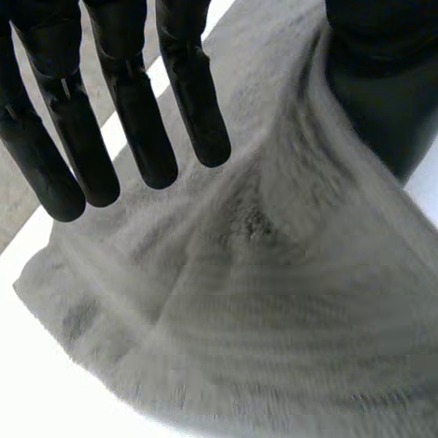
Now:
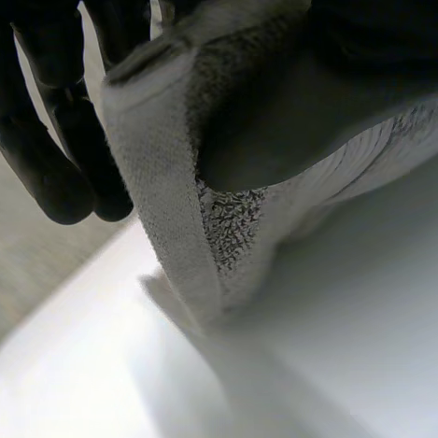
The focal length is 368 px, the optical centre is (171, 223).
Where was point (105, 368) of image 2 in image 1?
[14, 353]
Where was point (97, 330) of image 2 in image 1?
[11, 313]
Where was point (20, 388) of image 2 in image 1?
out of view
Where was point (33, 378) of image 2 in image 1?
out of view
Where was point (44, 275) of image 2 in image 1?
out of view
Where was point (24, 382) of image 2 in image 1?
out of view
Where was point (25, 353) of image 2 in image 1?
out of view
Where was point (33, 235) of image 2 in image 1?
out of view
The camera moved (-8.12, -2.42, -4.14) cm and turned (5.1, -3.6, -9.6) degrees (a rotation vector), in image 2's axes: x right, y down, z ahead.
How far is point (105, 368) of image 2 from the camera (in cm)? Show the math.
Match in image 1: (14, 353)
Lens distortion: small
Without the rotation = (14, 353) rotated by (-5.1, 3.6, 9.6) degrees = (14, 360)
Parallax in x = 14 - 105 = -91 px
Pixels from centre = 14 - 171 = -157 px
Depth = (focal length * move right - pixels from centre * move ahead) / parallax = (368 * (-8.12) - (-157) * (-4.14)) / (-91) = (-2988.16 - 649.98) / (-91) = -3638.14 / (-91) = 40.0 cm
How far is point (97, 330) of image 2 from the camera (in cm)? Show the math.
Match in image 1: (11, 313)
Lens distortion: small
Without the rotation = (11, 313) rotated by (-5.1, 3.6, 9.6) degrees = (19, 319)
Parallax in x = 19 - 97 = -78 px
Pixels from centre = 19 - 171 = -152 px
Depth = (focal length * move right - pixels from centre * move ahead) / parallax = (368 * (-8.12) - (-152) * (-4.14)) / (-78) = (-2988.16 - 629.28) / (-78) = -3617.44 / (-78) = 46.4 cm
